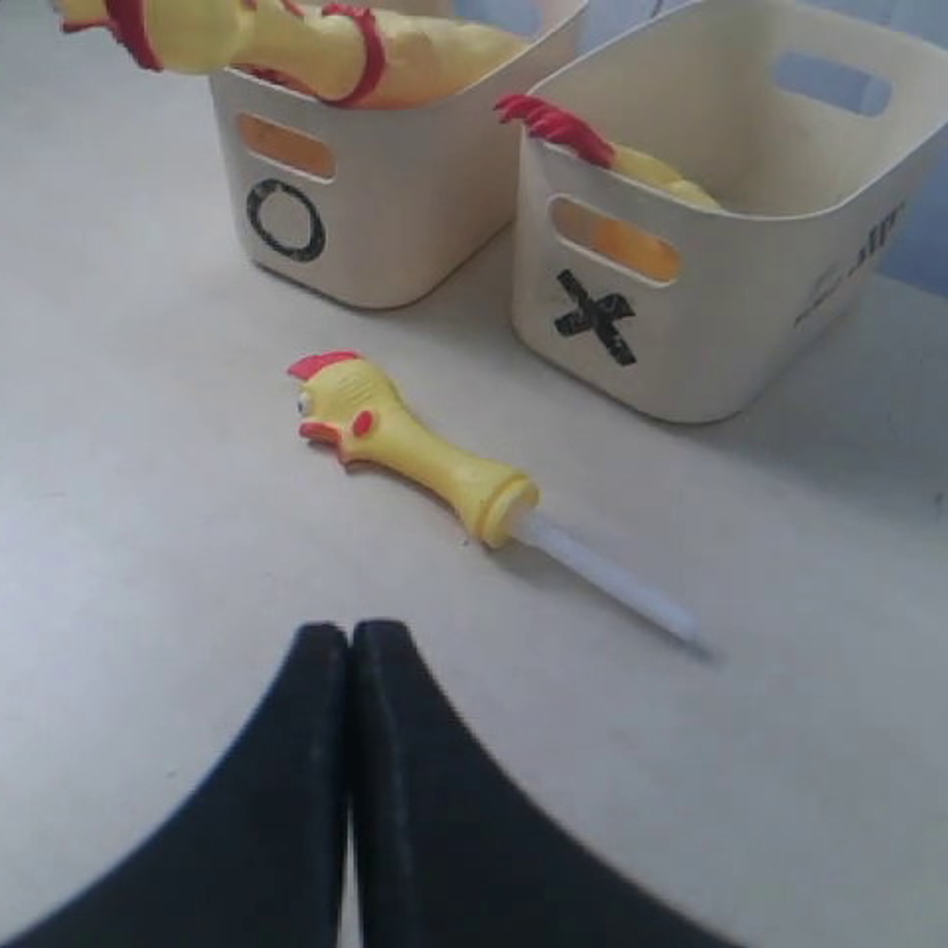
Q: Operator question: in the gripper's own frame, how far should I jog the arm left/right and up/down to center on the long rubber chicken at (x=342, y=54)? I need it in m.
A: 0.001 m to the right and 0.078 m up
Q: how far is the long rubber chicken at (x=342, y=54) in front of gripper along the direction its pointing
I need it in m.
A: 0.423 m
